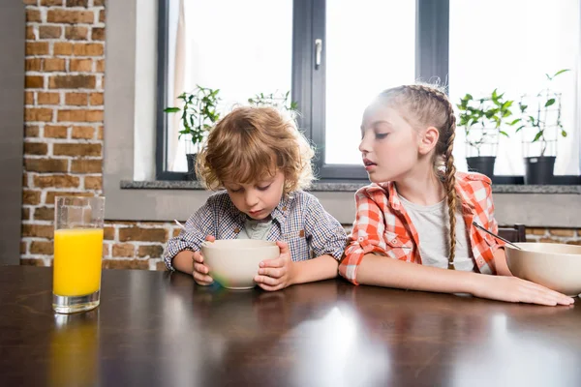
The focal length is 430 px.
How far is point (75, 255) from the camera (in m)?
0.64
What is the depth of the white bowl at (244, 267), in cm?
77.7
